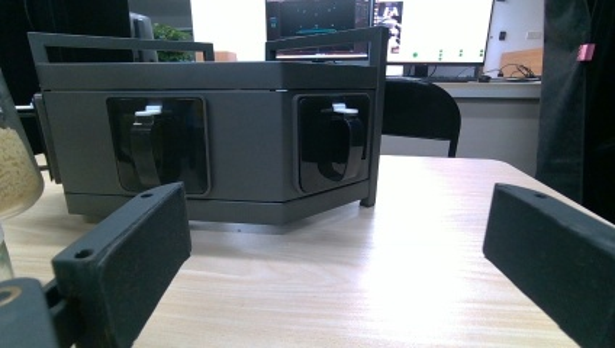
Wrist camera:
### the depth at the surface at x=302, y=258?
approximately 23.1cm

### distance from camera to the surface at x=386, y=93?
approximately 93.9cm

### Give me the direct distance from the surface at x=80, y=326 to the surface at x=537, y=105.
approximately 182.1cm

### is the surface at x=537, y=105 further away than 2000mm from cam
no

